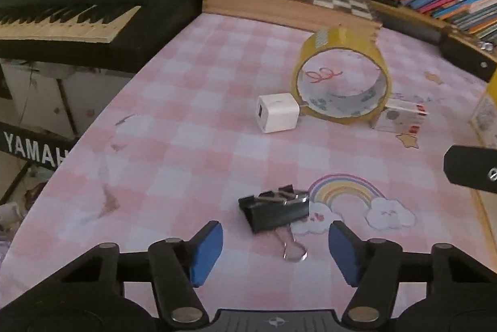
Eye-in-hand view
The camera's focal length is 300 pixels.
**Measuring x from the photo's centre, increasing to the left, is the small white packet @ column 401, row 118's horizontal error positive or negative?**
negative

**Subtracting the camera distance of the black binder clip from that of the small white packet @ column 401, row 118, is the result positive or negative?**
positive

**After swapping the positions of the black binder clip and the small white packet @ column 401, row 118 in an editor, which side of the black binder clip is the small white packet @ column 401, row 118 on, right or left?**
left

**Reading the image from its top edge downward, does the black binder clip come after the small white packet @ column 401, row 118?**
yes

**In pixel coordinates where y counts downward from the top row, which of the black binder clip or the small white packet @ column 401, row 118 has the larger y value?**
the black binder clip

